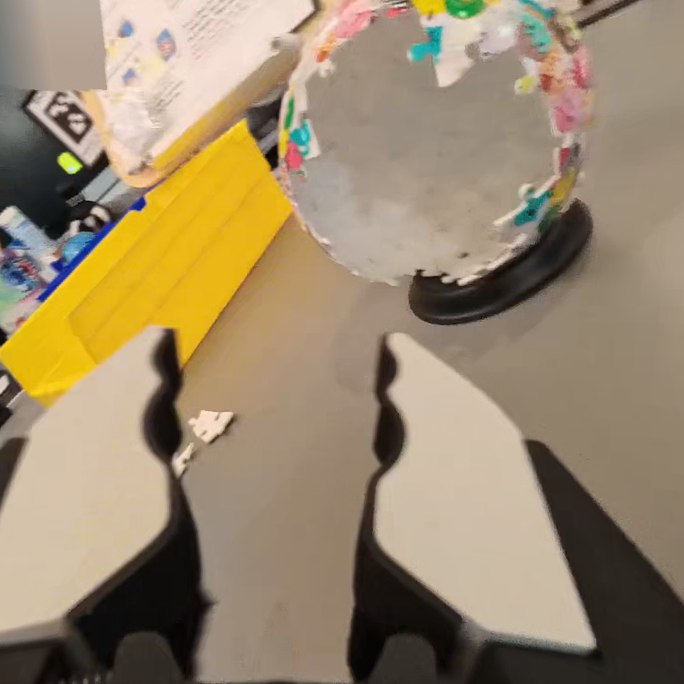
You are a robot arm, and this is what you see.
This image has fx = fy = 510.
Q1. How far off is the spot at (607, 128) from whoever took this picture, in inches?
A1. Looks like 11.8 inches.

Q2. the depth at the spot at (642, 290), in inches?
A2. Somewhere near 8.0 inches.

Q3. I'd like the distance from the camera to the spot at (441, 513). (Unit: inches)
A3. I'd estimate 3.0 inches.

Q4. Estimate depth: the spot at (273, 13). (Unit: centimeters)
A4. Approximately 48.3 centimeters.

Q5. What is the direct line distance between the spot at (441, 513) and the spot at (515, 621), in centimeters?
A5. They're about 1.7 centimeters apart.

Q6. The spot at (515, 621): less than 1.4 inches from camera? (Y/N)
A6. N

